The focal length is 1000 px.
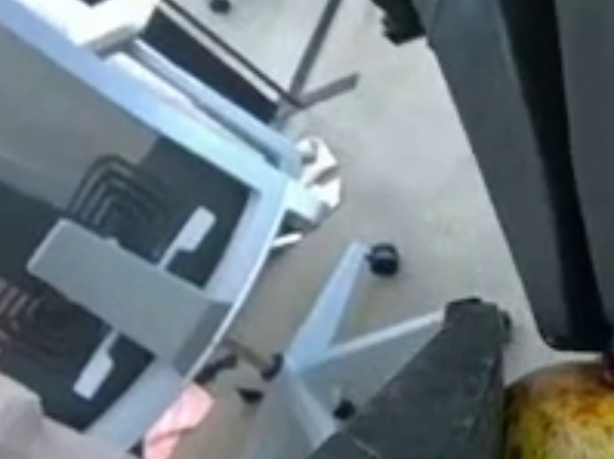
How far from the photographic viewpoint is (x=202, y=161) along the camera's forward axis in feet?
4.896

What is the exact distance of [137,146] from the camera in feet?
4.771

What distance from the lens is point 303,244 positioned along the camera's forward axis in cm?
240.7

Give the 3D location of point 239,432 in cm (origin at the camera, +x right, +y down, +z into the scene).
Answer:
(-11.7, 38.4, 198.4)

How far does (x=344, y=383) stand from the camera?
1.797 meters

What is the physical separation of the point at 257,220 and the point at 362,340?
17.46 inches

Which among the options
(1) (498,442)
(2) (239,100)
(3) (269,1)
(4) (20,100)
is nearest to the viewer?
(1) (498,442)

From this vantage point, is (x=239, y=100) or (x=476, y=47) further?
(x=239, y=100)

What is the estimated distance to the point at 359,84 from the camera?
2652mm

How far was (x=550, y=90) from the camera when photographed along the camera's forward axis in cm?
9.7

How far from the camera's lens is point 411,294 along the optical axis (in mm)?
2003

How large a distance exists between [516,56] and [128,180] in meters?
1.383

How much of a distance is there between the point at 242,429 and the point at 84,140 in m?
0.767

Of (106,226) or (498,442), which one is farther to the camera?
(106,226)

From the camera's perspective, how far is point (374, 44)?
2718 millimetres

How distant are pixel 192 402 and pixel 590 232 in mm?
2116

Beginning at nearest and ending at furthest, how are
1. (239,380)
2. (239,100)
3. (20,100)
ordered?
(20,100)
(239,380)
(239,100)

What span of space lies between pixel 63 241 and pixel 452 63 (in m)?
1.314

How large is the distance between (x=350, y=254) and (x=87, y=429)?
83.9cm

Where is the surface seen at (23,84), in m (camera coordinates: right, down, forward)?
(-0.354, -0.189, 1.374)

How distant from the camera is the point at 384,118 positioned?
2465 mm

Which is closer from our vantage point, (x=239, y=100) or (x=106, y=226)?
(x=106, y=226)

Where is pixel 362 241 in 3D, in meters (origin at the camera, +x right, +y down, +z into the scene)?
(0.128, 0.026, 2.225)
